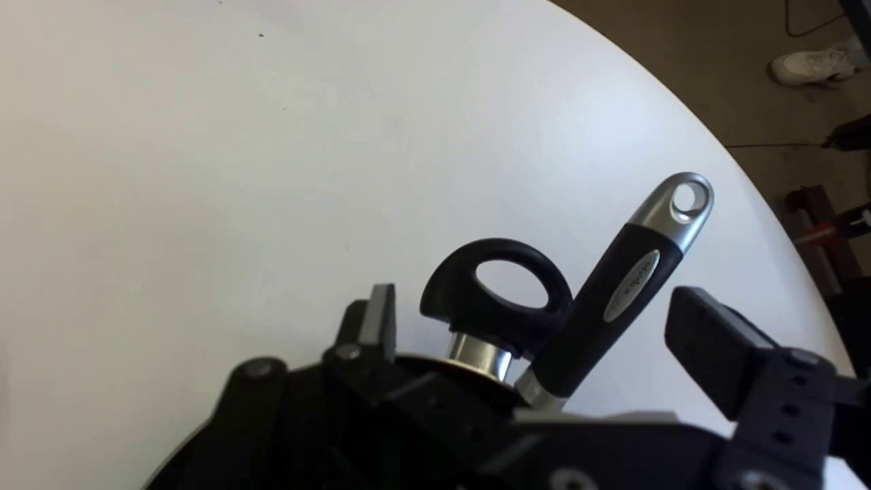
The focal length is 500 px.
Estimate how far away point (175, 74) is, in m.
0.381
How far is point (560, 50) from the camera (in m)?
0.472
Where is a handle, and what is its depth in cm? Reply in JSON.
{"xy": [639, 260], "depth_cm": 22.1}
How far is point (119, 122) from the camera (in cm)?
36.0
